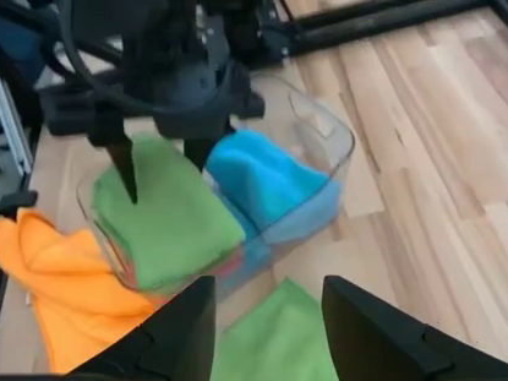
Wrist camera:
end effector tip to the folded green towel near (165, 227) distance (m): 0.270
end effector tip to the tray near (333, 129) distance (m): 0.448
